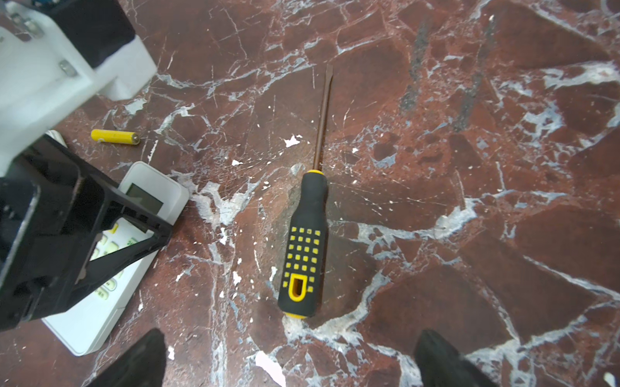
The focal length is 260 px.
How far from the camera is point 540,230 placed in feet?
0.632

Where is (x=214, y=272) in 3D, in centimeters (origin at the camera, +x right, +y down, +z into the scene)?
(-7.4, 5.7, 19.6)

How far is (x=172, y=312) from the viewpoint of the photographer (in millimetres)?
190

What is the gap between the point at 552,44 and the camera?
8.92 inches

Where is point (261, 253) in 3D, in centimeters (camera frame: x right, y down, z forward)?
(-3.8, 4.3, 19.8)

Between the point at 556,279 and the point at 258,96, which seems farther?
the point at 258,96

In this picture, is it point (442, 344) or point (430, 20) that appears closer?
point (442, 344)

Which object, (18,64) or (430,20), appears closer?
(18,64)

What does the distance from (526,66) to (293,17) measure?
199mm

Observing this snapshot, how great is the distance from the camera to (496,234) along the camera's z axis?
19.3 centimetres

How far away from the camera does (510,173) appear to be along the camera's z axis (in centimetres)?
20.3

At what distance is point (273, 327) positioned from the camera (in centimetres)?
18.5

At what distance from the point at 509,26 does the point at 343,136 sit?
16.4 cm

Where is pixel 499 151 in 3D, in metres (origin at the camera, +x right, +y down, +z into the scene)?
(0.139, -0.029, 0.207)

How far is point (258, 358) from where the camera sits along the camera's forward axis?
0.180 metres

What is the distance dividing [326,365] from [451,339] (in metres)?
0.083

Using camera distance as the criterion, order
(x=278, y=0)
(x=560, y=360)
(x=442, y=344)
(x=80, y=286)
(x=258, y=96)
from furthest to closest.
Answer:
(x=278, y=0) → (x=258, y=96) → (x=560, y=360) → (x=80, y=286) → (x=442, y=344)

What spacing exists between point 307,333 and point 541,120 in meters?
0.227

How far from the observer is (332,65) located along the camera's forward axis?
234mm

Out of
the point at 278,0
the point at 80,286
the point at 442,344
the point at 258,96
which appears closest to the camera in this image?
the point at 442,344

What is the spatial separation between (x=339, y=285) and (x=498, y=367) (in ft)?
0.345

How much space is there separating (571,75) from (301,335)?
10.77 inches

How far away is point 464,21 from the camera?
0.237 m
